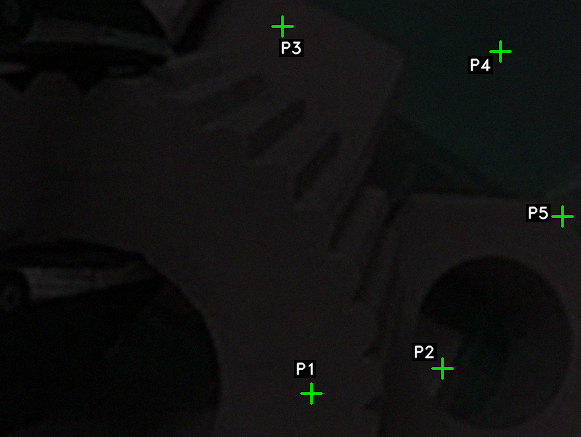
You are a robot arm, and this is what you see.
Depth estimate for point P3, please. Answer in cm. Approximately 22.8 centimeters.
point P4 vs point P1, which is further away Farther: point P4
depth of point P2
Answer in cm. It's 29.9 centimeters away.
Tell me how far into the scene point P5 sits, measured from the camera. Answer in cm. Depth: 27.0 centimeters.
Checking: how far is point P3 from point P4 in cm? Roughly 6.7 centimeters.
